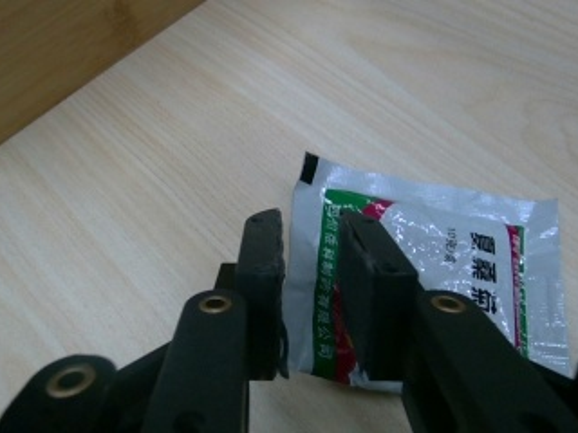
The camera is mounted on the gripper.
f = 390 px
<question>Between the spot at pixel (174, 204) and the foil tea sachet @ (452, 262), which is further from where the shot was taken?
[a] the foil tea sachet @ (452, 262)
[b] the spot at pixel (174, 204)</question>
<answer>[b]</answer>
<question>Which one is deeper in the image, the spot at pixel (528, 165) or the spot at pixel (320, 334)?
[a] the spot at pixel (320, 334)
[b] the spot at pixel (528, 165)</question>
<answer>[b]</answer>
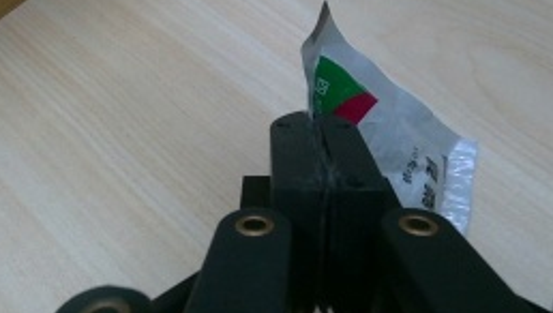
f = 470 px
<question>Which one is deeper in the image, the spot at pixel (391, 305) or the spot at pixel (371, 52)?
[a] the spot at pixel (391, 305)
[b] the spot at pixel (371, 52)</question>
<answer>[b]</answer>
